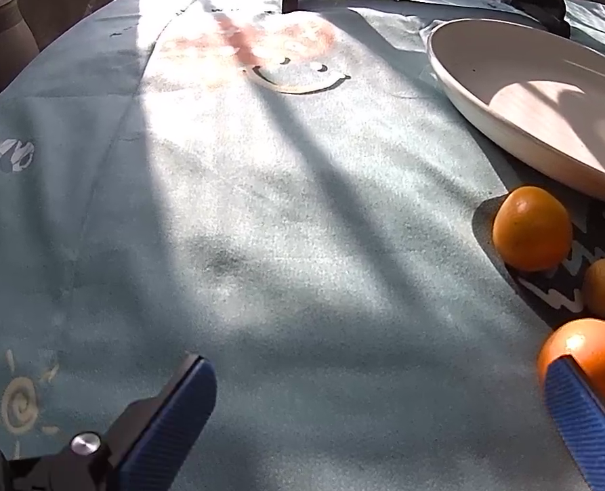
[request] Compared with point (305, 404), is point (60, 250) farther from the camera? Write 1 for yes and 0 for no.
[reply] 1
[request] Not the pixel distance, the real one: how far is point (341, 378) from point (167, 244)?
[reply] approximately 9.9 cm
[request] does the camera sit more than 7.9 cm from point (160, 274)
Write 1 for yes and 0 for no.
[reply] 1
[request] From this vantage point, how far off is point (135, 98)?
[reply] approximately 26.6 cm
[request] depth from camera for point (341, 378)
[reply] approximately 14.7 cm
